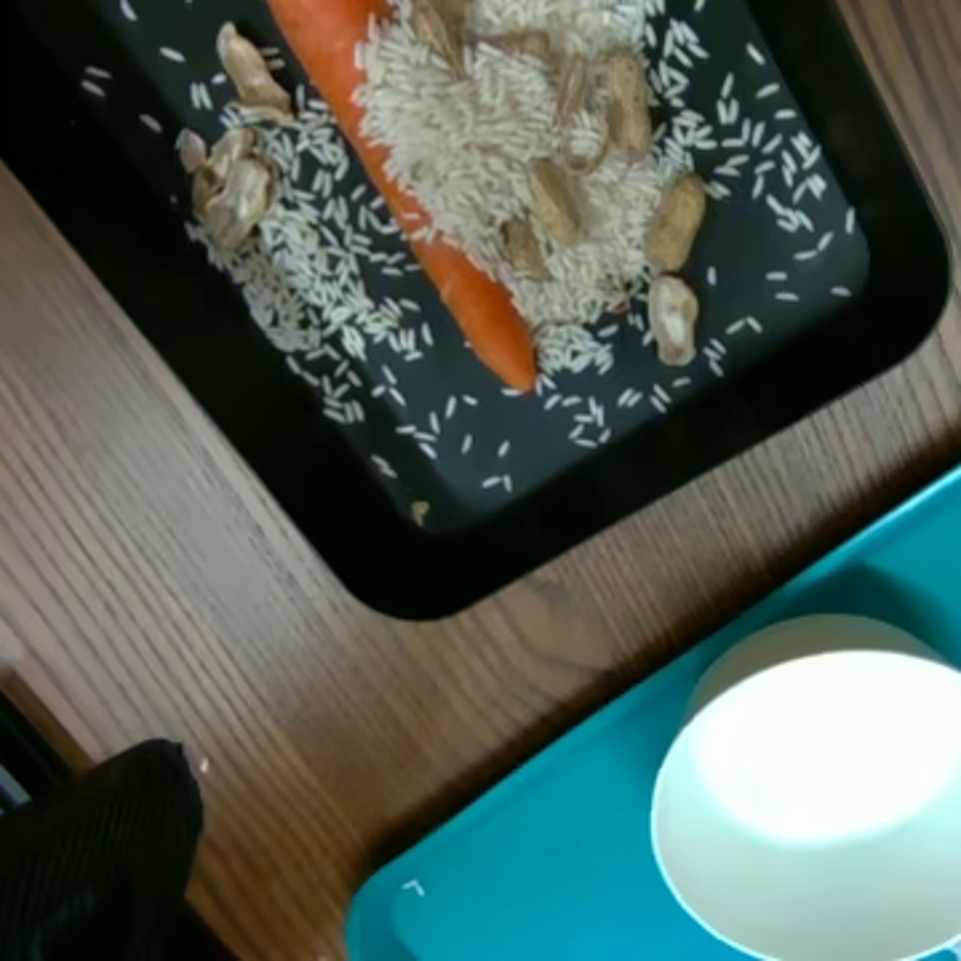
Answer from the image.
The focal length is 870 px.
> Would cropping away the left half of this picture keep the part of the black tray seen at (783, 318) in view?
yes
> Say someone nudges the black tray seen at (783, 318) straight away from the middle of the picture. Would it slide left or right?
right
